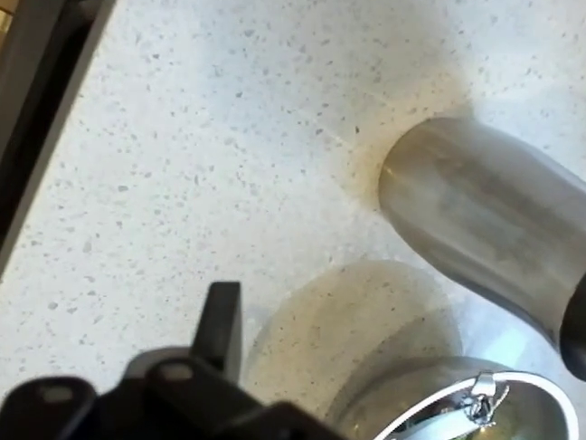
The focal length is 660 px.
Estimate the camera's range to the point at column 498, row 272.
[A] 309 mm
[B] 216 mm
[A]
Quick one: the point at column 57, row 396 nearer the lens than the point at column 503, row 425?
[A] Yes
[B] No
[A]
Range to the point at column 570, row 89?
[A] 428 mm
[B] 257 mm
[A]
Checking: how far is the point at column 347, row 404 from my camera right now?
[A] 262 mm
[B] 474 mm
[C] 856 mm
[B]
